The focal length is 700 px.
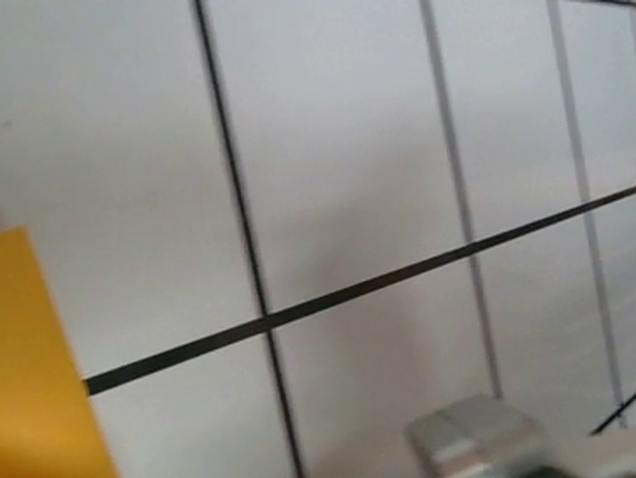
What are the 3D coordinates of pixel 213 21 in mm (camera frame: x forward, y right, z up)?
(185, -27, 57)

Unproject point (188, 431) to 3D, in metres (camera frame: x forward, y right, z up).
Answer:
(0.167, -0.031, -0.046)

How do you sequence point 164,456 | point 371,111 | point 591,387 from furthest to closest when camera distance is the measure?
point 591,387 > point 371,111 > point 164,456

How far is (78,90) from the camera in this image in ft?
0.515

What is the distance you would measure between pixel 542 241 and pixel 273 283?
150mm

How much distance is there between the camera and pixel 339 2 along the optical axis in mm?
220

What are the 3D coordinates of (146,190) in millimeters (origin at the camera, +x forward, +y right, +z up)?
(166, -40, 11)

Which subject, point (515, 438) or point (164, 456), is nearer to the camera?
point (515, 438)

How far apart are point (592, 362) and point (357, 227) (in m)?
0.164

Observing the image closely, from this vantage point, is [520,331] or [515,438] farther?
[520,331]

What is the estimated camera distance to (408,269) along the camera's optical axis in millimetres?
229

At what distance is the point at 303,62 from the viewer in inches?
8.11

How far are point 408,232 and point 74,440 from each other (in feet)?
0.413

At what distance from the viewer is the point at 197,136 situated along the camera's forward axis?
17.7cm

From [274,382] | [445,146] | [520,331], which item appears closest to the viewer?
[274,382]

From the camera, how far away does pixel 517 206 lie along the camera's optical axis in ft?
0.924

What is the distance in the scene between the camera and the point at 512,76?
0.945 feet

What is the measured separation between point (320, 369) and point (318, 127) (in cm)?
7.1

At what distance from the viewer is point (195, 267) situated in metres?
0.173

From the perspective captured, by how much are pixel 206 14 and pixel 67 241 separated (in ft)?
0.234

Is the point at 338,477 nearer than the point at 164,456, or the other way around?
the point at 164,456

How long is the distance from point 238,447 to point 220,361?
23 millimetres

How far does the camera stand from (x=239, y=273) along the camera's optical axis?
182mm
